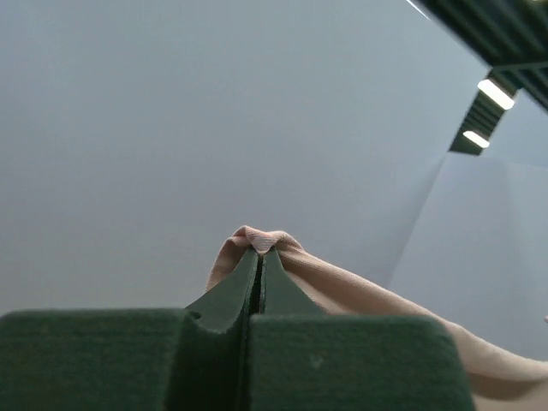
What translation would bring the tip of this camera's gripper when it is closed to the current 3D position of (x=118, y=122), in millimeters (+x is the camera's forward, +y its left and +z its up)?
(530, 315, 197)

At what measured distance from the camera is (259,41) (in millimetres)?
742

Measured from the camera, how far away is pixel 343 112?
87.8 cm

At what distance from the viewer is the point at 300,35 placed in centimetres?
77.2

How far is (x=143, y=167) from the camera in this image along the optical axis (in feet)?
2.37

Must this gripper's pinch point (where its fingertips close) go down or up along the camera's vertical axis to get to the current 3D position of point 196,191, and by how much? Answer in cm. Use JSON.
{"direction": "up", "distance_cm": 6.1}

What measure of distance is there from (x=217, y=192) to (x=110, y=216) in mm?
240

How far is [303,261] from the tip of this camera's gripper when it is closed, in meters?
0.03

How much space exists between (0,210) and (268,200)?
0.56 m

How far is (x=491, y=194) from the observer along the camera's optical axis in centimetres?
94.3

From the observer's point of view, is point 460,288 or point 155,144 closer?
point 155,144

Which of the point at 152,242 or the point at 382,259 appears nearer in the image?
the point at 152,242

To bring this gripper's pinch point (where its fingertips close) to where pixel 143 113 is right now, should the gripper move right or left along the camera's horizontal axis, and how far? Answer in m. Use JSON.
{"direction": "left", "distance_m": 0.270}

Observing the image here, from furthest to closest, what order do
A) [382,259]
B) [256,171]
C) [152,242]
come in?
1. [382,259]
2. [256,171]
3. [152,242]

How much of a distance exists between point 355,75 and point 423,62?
0.23 m

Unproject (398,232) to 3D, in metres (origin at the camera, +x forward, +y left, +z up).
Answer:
(1.088, -0.398, -0.074)

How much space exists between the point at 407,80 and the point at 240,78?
0.48m

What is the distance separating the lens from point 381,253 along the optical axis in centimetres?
108.4

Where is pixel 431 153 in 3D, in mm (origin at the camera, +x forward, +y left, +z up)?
(1039, -483, 174)

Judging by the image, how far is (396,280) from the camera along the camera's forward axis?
1.13 meters

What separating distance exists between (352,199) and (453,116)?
421 mm

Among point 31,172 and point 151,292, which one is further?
point 151,292

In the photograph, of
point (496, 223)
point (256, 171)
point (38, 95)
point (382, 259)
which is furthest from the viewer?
point (382, 259)

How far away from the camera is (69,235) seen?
70.3cm

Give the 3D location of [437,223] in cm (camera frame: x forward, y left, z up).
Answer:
(105.9, -51.1, -4.5)

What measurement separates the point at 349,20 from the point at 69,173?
72.1cm

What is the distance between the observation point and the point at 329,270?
0.580ft
